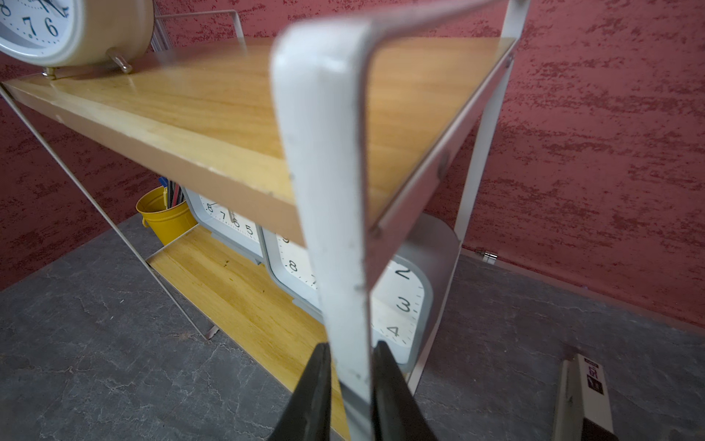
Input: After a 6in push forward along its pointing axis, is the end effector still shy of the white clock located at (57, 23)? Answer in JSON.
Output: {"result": false}
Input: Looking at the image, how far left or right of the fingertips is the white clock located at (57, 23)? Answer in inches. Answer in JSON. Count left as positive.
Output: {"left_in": 6.2}
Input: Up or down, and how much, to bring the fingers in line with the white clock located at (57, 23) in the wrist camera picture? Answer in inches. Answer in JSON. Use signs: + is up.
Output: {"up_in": 4.5}
